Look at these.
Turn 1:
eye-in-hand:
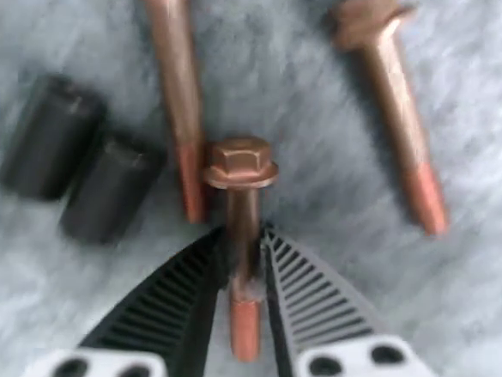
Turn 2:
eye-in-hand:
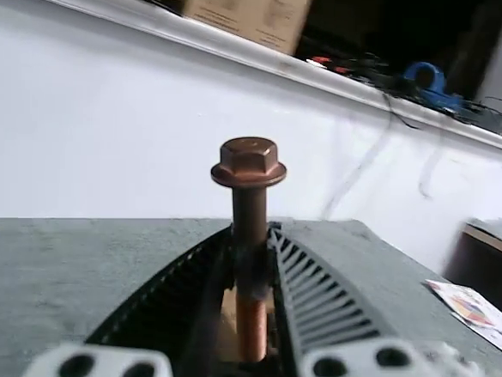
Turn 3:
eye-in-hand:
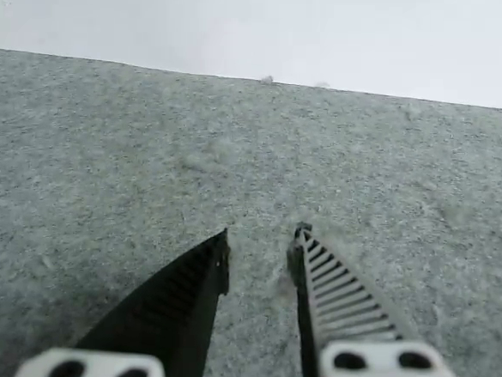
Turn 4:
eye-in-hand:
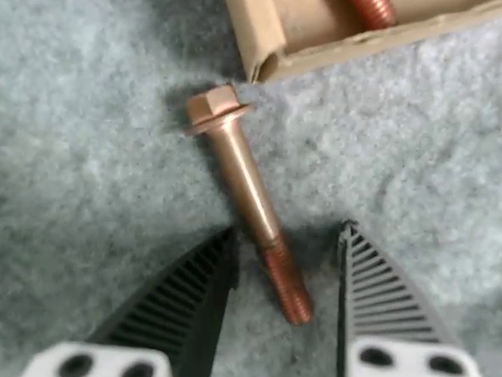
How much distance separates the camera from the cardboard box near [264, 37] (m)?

Roughly 0.083 m

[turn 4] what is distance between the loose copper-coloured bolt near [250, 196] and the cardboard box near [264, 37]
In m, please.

Roughly 0.049 m

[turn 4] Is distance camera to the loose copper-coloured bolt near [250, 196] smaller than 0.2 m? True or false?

True

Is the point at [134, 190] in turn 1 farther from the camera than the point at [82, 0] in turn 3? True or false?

False

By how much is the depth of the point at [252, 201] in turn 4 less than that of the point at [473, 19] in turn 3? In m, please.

0.261 m

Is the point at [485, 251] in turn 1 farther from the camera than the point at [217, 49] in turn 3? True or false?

False

